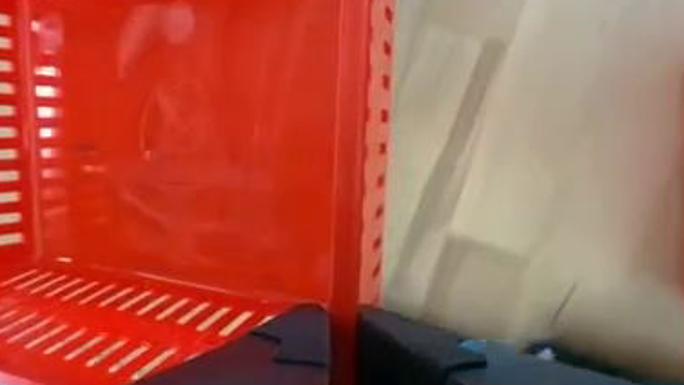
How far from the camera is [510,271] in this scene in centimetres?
33.1

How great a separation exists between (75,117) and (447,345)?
0.187m

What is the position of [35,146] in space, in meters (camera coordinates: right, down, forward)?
(-0.120, -0.018, 0.221)

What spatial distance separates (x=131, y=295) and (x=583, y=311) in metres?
0.241

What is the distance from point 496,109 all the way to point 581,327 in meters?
0.127

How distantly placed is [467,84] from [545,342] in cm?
14.8

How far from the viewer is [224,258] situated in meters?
0.201

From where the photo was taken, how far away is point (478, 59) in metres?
0.318

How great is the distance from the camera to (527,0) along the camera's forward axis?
30.8cm

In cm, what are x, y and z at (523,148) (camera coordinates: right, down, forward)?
(9.4, -2.3, 32.0)

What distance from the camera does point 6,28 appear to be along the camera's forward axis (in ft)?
0.693

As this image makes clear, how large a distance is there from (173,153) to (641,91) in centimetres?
23.0

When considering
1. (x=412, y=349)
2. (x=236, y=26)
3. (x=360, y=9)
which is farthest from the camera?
(x=236, y=26)

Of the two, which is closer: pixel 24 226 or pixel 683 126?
pixel 24 226

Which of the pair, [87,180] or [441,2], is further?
[441,2]

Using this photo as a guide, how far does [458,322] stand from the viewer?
34.2 cm

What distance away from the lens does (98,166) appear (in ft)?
0.700

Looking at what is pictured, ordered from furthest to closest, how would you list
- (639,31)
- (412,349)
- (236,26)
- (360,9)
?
(639,31)
(236,26)
(360,9)
(412,349)

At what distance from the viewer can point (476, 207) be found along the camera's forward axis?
1.083 ft

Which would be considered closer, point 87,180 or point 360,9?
point 360,9

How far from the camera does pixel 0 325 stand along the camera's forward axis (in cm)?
17.7

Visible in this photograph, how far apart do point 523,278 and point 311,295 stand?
0.178 meters

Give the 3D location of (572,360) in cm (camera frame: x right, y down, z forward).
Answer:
(12.6, 9.3, 33.0)
